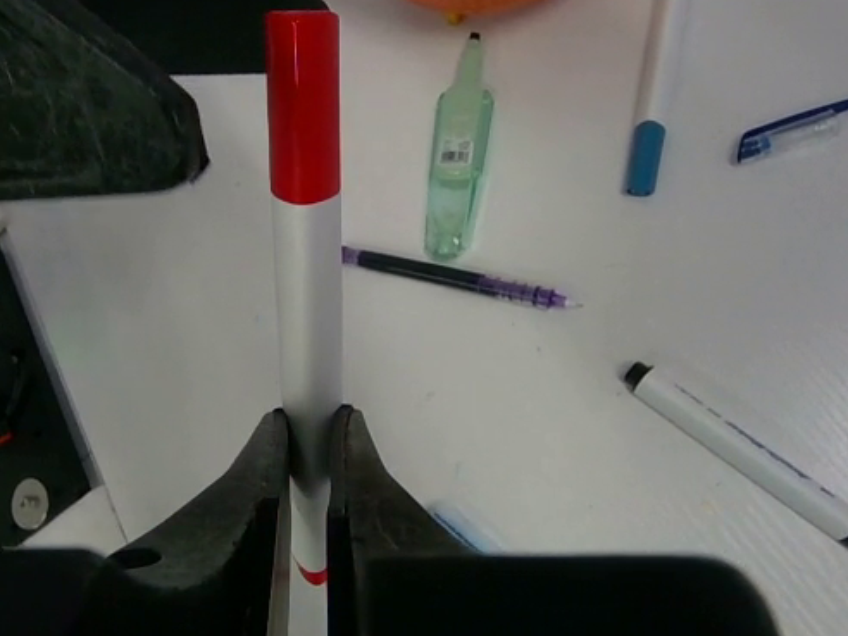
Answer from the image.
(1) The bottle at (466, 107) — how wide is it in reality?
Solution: 0.024 m.
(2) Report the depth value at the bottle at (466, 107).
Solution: 0.324 m.
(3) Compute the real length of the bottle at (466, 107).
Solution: 0.115 m.
